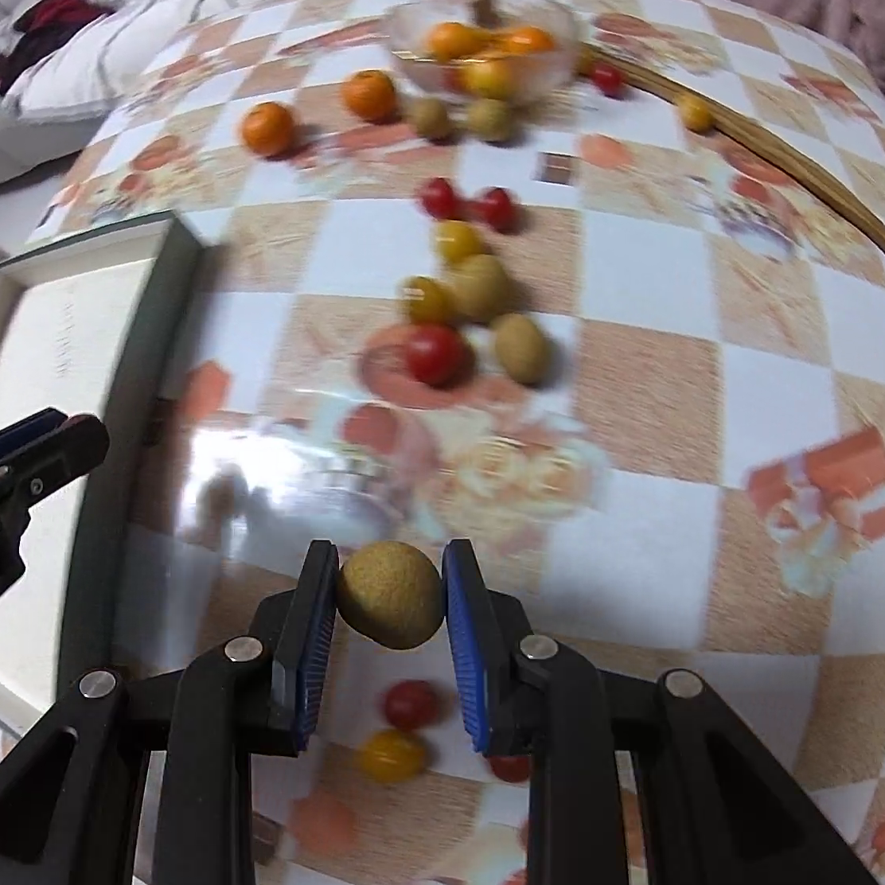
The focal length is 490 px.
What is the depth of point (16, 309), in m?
0.30
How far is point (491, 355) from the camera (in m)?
0.20
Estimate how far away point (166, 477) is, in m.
0.22
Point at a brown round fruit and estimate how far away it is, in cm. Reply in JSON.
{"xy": [390, 595], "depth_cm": 10.2}
